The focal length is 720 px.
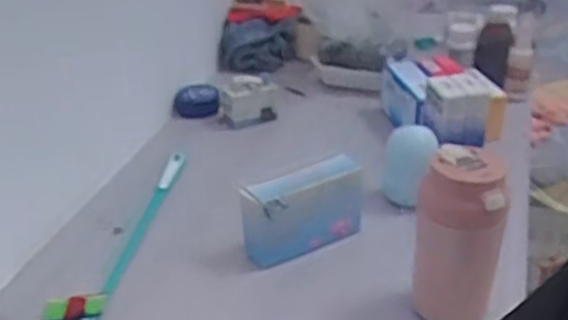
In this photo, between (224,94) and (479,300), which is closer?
(479,300)

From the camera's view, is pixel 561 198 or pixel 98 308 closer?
pixel 98 308

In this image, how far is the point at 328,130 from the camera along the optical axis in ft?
3.780

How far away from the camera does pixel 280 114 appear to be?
3.757 ft

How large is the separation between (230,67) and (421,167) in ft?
1.586

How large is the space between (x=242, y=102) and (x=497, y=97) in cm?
37.3

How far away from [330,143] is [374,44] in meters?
0.249

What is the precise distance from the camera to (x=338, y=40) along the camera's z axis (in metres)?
1.236

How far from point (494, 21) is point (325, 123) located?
343mm

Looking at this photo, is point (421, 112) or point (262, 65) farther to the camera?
point (262, 65)

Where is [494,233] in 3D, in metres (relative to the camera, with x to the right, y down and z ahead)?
(0.194, 0.068, 0.670)

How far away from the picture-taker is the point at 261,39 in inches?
52.04

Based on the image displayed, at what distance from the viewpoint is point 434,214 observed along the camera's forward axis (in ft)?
2.157

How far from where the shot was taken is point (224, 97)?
1118 mm

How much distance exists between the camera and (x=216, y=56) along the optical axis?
142.1cm

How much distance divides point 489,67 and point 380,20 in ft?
0.753

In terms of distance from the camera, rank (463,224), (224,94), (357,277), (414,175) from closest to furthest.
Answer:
(463,224), (357,277), (414,175), (224,94)

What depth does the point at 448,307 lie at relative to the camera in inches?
27.00

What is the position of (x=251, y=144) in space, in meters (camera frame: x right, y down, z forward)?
(-0.049, -0.023, 1.083)

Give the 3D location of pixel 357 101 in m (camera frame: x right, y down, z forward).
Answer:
(0.121, -0.096, 1.201)

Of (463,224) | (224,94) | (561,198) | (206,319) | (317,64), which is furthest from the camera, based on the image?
(561,198)

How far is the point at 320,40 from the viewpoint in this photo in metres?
1.268

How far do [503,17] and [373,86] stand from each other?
0.251 m
